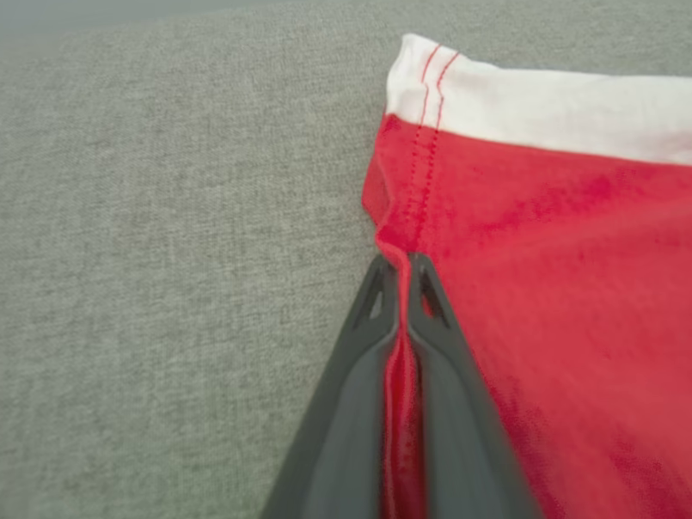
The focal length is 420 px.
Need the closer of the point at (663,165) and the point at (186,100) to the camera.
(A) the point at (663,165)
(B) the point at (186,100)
A
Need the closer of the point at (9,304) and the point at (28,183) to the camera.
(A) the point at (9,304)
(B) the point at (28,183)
A
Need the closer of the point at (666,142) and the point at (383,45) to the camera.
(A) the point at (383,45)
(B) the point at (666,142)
B
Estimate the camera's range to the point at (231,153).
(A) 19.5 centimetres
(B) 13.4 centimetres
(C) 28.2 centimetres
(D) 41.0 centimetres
B
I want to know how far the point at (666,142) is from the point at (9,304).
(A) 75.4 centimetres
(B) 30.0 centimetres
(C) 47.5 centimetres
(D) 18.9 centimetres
D
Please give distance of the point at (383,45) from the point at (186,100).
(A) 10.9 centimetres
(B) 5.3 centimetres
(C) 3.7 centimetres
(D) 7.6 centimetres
D
